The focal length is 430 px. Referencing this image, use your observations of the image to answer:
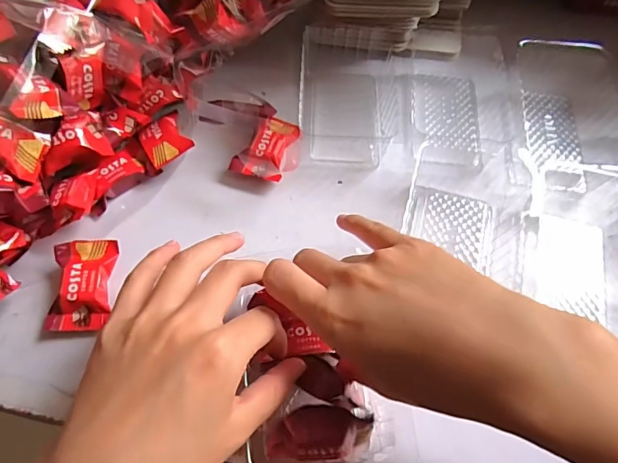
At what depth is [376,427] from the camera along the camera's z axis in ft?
0.85

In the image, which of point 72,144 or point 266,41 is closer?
point 72,144

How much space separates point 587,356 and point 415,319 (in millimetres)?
62

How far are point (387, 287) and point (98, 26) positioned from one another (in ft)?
0.73

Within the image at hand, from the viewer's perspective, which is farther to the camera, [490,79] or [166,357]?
[490,79]

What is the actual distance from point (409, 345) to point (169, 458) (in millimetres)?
105

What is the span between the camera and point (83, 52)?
0.25 meters

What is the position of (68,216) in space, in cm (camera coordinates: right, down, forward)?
(-16.1, -1.0, 28.6)

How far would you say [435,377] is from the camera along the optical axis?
172 millimetres

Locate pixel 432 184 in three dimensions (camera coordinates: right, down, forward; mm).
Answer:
(95, -36, 333)

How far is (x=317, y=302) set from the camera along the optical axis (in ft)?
0.66

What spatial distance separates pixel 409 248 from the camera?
20.9 cm

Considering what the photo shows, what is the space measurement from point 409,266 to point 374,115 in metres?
0.19

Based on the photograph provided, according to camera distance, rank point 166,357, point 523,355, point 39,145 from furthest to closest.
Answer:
point 39,145 → point 166,357 → point 523,355

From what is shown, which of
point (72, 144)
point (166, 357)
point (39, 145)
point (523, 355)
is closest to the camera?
point (523, 355)

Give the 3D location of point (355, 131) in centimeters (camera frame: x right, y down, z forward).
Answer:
(3.8, -8.1, 35.0)

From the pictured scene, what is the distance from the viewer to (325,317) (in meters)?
0.20

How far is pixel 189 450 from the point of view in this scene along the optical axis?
0.17 meters

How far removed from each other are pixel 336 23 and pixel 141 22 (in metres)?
0.15

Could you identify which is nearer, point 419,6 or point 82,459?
point 82,459

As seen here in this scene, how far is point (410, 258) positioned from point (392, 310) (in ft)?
0.10

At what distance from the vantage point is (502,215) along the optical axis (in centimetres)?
32.0

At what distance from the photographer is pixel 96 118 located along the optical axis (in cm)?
29.0
